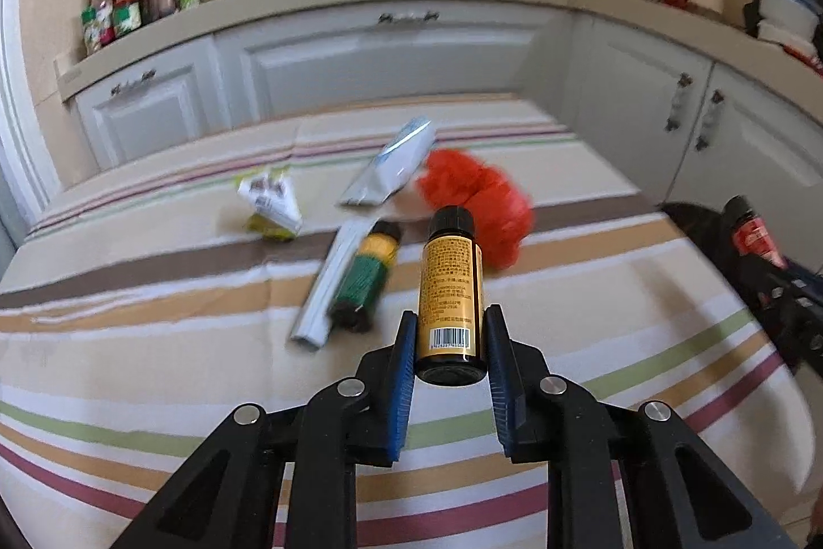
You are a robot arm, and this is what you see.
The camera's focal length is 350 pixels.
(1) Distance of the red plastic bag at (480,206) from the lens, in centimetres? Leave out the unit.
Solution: 19.2
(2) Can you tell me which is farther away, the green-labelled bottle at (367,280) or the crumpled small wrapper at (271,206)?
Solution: crumpled small wrapper
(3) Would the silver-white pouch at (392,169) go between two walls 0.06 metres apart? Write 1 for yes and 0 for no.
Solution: 1
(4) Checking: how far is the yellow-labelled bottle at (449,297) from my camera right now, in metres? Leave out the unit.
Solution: 0.113
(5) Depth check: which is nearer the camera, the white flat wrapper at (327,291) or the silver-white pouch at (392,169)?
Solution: white flat wrapper
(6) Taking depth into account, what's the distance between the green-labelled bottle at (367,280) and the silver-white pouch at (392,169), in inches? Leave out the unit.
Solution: 4.3
